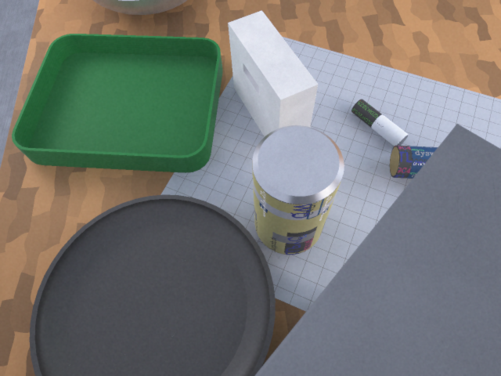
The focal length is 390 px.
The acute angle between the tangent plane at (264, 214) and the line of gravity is 0°.
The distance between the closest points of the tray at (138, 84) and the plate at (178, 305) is 3.7 cm.
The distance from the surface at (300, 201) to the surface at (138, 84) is 29.8 cm.
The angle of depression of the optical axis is 63°.
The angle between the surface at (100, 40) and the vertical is 1°.
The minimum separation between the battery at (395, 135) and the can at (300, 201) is 11.1 cm.
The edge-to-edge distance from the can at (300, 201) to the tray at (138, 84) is 7.7 cm.
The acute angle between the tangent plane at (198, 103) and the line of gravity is 90°.
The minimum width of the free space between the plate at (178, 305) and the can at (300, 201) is 0.7 cm.
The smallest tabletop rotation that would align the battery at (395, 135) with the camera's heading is 37°.
